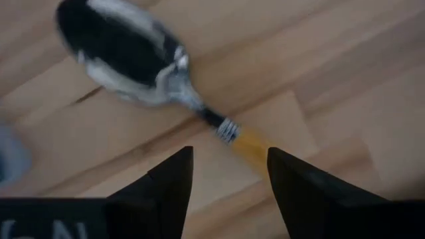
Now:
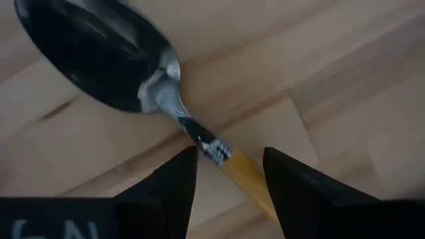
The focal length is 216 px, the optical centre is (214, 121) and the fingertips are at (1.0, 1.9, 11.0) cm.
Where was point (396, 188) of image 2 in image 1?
[392, 180]
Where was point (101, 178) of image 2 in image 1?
[122, 158]
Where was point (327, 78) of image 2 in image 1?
[326, 73]
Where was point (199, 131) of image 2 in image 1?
[210, 116]
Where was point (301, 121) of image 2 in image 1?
[302, 112]
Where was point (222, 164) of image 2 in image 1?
[231, 143]
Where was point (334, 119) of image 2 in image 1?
[332, 111]
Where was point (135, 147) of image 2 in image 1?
[151, 131]
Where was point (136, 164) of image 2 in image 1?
[151, 146]
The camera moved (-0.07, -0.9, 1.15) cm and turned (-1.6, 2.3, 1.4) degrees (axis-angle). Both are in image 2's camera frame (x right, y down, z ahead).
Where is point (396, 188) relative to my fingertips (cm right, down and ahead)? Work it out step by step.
Same point in image 1: (392, 180)
Lens distortion: small
Without the rotation = (392, 180) rotated by (1.6, -2.3, -1.4) degrees = (378, 168)
Disparity in y = 168 − 188 = -20 px
Pixels from centre = 168 − 121 = 47 px
Depth = (focal length × move down − pixels from centre × move ahead) / disparity = (216 × (-0.9) − 47 × 1.15) / (-20) = (-194.4 − 54.05) / (-20) = -248.45 / (-20) = 12.4 cm
Right of the camera ≈ 10.6 cm
Down from the camera ≈ 3.9 cm
From the fingertips = (right, down, depth) − fingertips = (10.6, 3.9, 12.4) − (1.0, 1.9, 11.0) = (9.6, 2.0, 1.4) cm
If I closed now, would that point be between the fingertips? no
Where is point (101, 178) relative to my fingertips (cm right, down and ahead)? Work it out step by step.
Same point in image 1: (122, 158)
Lens distortion: small
Without the rotation = (122, 158) rotated by (1.6, -2.3, -1.4) degrees = (113, 155)
Disparity in y = 155 − 178 = -23 px
Pixels from centre = 155 − 121 = 34 px
Depth = (focal length × move down − pixels from centre × move ahead) / disparity = (216 × (-0.9) − 34 × 1.15) / (-23) = (-194.4 − 39.1) / (-23) = -233.5 / (-23) = 10.2 cm
Right of the camera = (x − centre x) × depth / focal length = (101 − 214) × 10.2 / 216 = -5.3 cm
Down from the camera = (y − centre y) × depth / focal length = (178 − 121) × 10.2 / 216 = 2.7 cm
From the fingertips = (right, down, depth) − fingertips = (-5.3, 2.7, 10.2) − (1.0, 1.9, 11.0) = (-6.3, 0.8, -0.8) cm
If I closed now, would that point be between the fingertips? no
